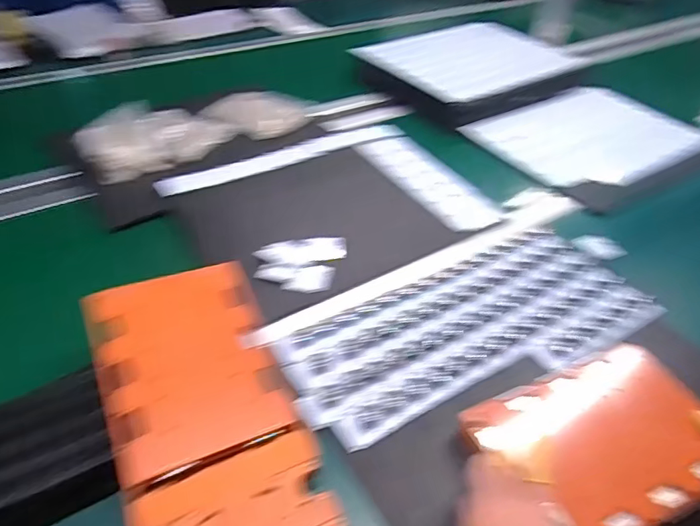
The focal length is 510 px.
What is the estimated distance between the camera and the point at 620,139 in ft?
3.974

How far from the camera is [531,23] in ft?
4.579

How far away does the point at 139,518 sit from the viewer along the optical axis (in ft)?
1.457

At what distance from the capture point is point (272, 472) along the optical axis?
48.0 centimetres

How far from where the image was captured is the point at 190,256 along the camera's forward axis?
0.849m

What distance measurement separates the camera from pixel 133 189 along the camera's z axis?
83.9 cm

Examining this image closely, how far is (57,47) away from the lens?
4.098 ft

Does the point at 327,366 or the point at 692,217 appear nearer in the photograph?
the point at 327,366

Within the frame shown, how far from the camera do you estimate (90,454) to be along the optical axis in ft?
1.565

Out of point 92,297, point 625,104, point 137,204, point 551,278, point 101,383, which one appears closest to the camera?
point 101,383

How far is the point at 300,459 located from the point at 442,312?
28.2 cm

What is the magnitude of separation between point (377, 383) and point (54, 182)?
0.643 m

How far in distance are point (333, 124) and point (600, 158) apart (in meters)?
0.703

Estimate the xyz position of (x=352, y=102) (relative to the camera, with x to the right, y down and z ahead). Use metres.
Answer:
(0.005, -0.363, 1.143)

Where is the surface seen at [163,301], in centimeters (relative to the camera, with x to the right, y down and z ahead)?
(-21.0, 4.4, 57.1)

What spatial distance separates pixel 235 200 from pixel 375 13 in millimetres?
1696

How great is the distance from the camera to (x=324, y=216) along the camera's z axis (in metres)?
0.858

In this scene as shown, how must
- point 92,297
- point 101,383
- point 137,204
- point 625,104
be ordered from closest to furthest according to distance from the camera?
point 101,383 < point 92,297 < point 137,204 < point 625,104

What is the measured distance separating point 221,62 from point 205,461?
1.104 metres

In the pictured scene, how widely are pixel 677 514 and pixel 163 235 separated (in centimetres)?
77.0

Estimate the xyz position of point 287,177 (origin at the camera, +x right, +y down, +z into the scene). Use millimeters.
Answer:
(-107, -146, 866)

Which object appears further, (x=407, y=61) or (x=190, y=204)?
(x=407, y=61)

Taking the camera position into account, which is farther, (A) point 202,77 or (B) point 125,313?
(A) point 202,77
